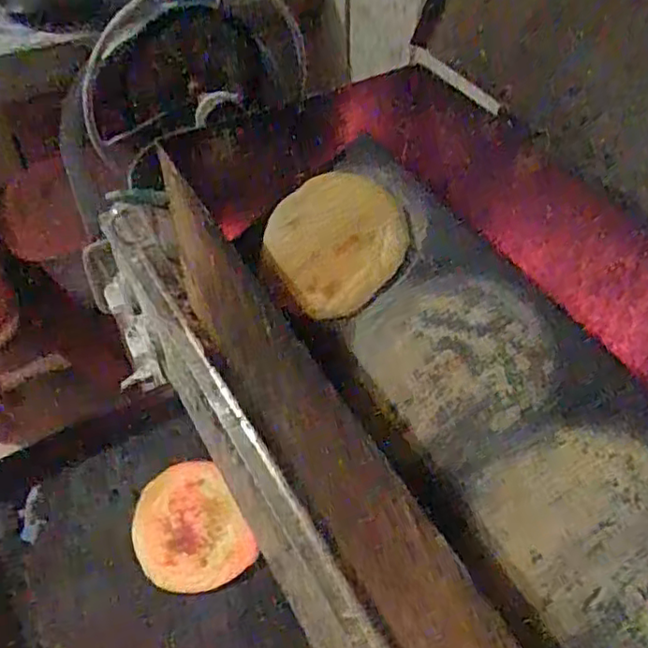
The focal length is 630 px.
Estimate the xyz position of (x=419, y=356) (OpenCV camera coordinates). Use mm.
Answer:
(74, 25, 484)

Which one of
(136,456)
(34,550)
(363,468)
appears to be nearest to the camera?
(363,468)

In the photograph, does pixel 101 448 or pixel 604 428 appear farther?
pixel 101 448

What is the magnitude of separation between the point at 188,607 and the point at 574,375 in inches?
16.77

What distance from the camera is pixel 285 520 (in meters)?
0.528

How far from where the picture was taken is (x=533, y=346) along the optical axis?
1.493ft

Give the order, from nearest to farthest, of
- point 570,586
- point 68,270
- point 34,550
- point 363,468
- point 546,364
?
point 570,586, point 546,364, point 363,468, point 34,550, point 68,270

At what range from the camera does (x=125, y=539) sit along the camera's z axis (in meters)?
0.648

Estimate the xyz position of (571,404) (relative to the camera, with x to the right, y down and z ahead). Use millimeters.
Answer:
(168, 54, 429)

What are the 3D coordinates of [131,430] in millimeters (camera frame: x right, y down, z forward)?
(-220, 121, 720)

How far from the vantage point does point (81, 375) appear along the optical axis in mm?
1310

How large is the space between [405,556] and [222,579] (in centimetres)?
24.3

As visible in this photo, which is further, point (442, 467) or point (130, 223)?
point (130, 223)

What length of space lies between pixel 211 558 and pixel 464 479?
1.020 feet

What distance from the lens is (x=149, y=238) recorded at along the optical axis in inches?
27.04

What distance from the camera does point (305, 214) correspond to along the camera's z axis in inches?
21.81

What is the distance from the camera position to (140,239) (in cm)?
68.7

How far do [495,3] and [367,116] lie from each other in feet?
0.507

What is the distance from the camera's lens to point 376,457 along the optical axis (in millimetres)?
488

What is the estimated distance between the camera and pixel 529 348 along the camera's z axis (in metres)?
0.455

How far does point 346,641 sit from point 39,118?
0.783 meters

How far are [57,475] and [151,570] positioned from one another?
0.154m

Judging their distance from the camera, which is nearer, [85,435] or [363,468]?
[363,468]
